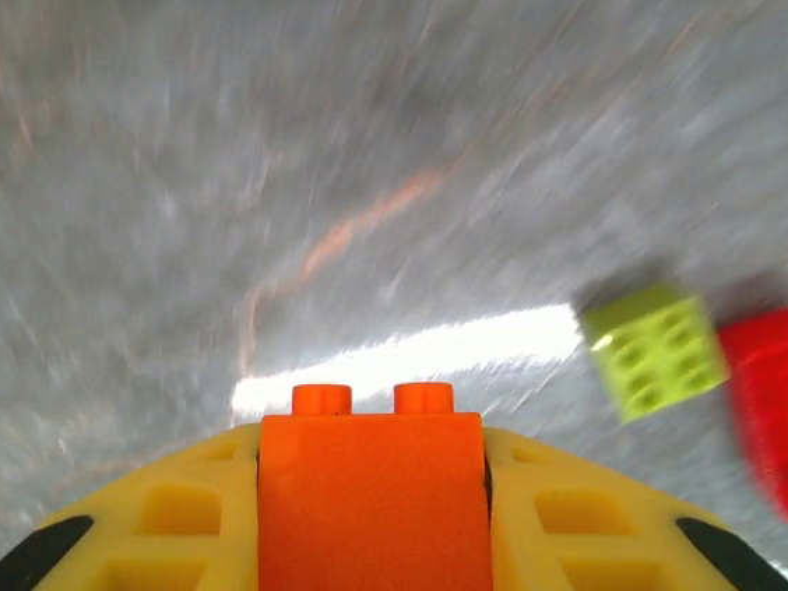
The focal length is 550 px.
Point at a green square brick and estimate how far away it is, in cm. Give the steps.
Position in the image: (650, 340)
Edge pixels: (634, 295), (676, 402)
Span in pixels = √((676 - 634)² + (402 - 295)²) = 115 px
Physical span ≈ 3.5 cm
Depth = focal length × physical span / span in pixels = 550 × 3.5 / 115 = 16.7 cm
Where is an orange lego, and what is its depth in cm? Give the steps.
Position in the image: (373, 499)
Edge pixels: (259, 487), (484, 487)
Span in pixels = 484 - 259 = 225 px
Physical span ≈ 3.0 cm
Depth = focal length × physical span / span in pixels = 550 × 3.0 / 225 = 7.3 cm
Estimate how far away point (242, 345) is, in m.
0.20
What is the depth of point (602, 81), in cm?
16.6
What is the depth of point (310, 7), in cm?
16.5
